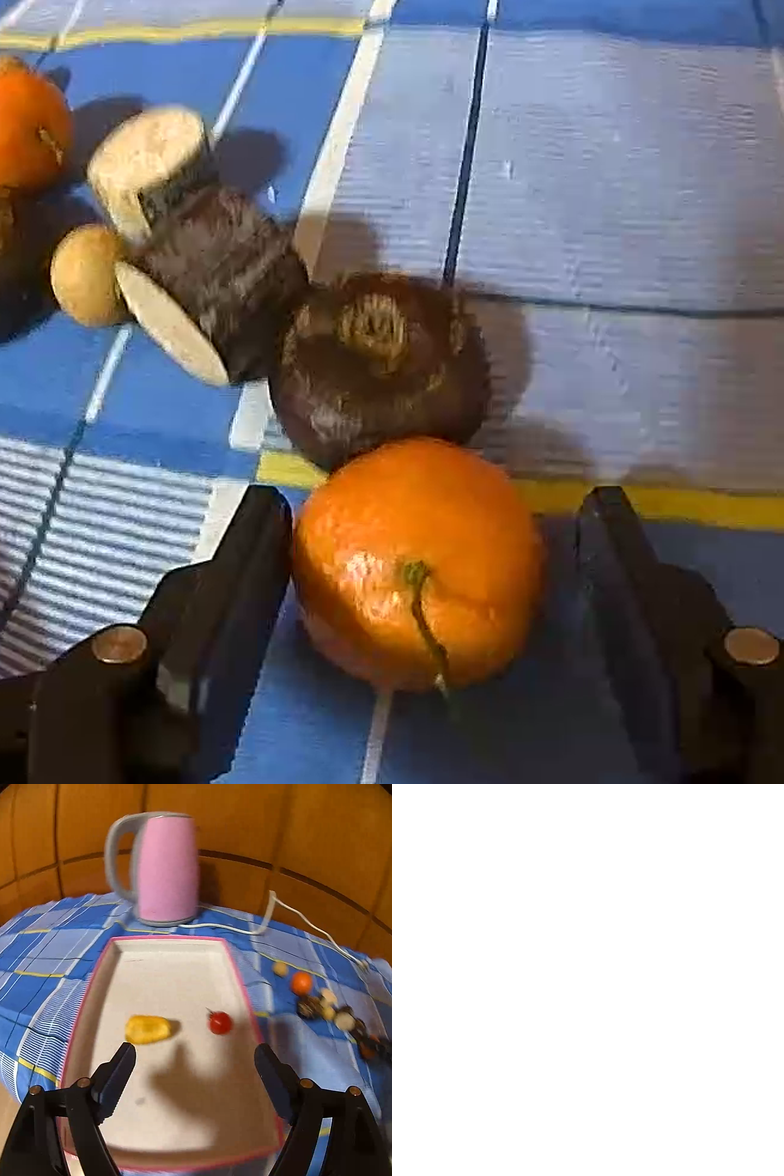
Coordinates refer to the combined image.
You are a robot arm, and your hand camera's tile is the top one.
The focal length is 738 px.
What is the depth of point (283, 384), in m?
0.134
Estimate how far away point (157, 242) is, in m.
0.140
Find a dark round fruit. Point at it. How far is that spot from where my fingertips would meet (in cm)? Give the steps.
Where the fingertips would meet: at (439, 508), depth ≈ 12.9 cm
Dark round fruit: at (380, 360), depth ≈ 13.4 cm
Forward = object depth - fingertip depth = 13.4 - 12.9 = 0.5 cm
Right of the fingertips ≈ -1.1 cm
Down from the fingertips ≈ -2.7 cm
Total distance = √(forward² + right² + down²) = √(0.5² + (-1.1)² + (-2.7)²) = 3.0 cm
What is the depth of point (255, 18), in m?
0.245
